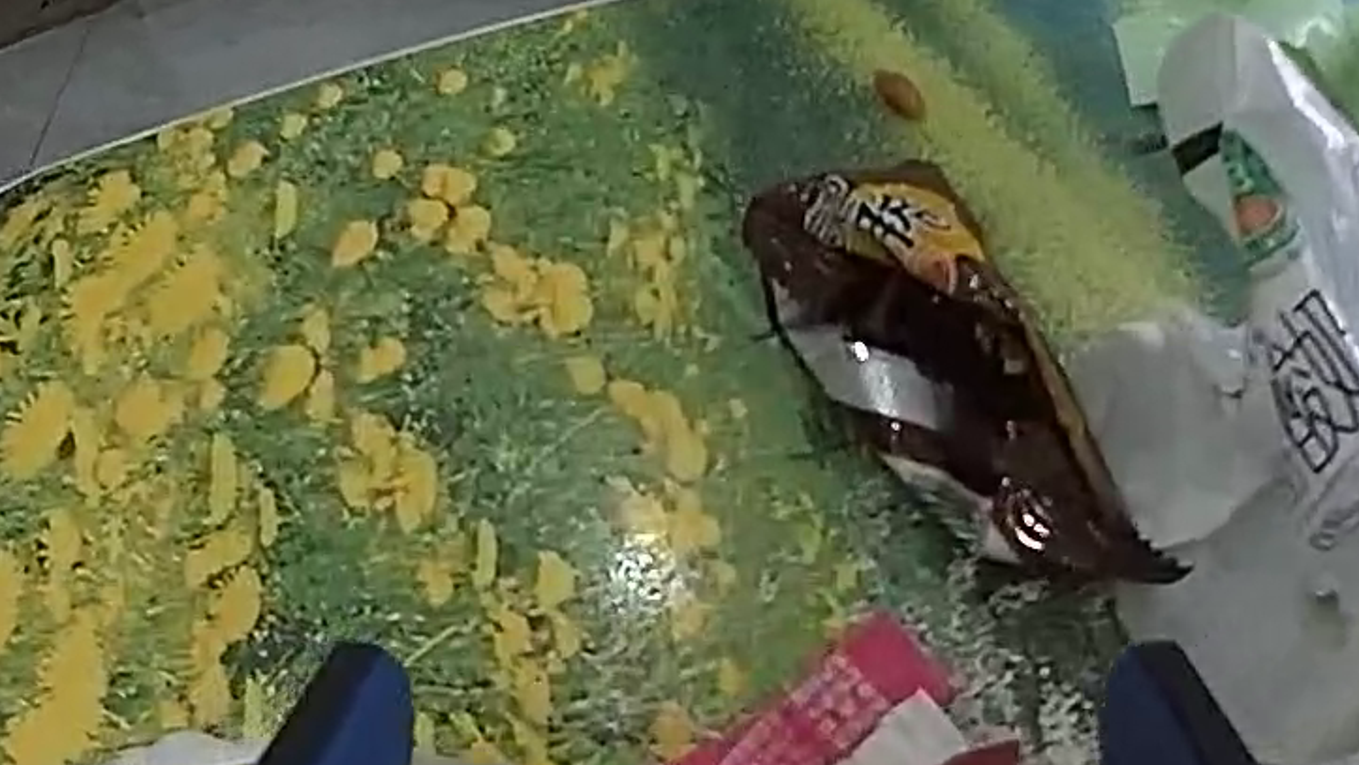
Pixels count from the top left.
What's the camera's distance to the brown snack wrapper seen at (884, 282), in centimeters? About 21.2 centimeters.
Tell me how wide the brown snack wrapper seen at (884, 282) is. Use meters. About 0.035 meters.
